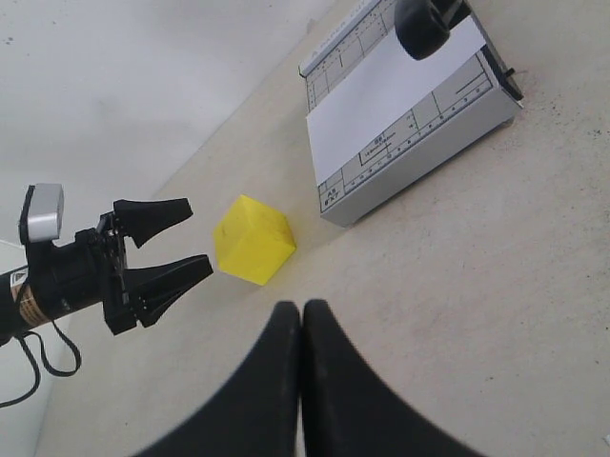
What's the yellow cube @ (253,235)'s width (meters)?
approx. 0.082 meters
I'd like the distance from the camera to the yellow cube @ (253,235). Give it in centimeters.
approx. 46.7 centimeters
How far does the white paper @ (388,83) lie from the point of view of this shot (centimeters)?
approx. 41.3 centimeters
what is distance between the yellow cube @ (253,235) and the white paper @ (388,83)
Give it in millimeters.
approx. 193 millimeters
